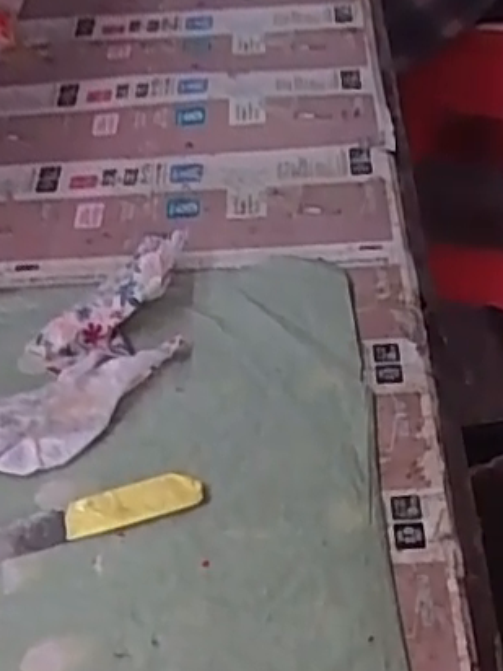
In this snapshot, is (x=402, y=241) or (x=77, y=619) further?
(x=402, y=241)

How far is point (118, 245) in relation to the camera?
1.781 feet

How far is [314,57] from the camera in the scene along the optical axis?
0.669 metres

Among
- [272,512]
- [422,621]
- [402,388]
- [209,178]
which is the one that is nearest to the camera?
[422,621]

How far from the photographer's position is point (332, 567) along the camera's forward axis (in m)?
0.369

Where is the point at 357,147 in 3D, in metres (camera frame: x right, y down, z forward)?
(0.066, -0.112, 0.585)

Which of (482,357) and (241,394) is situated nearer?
(241,394)

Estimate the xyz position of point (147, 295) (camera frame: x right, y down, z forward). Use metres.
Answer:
(-0.051, -0.018, 0.475)

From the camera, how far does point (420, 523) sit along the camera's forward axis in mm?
381

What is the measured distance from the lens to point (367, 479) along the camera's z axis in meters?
0.399

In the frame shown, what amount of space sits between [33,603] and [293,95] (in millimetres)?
393

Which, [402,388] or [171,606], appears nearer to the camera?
[171,606]

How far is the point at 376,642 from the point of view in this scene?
34.0cm

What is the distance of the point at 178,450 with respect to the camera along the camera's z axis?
42.0cm

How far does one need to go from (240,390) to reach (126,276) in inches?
3.70

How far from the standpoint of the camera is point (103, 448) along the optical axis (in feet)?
1.395

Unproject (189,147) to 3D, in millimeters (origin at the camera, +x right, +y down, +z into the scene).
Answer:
(-37, -113, 605)

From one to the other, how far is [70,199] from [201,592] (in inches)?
11.34

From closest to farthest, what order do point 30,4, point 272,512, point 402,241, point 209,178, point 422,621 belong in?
1. point 422,621
2. point 272,512
3. point 402,241
4. point 209,178
5. point 30,4

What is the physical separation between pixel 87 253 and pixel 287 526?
224mm

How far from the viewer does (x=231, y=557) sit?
1.236 ft

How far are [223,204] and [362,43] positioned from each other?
0.201 metres
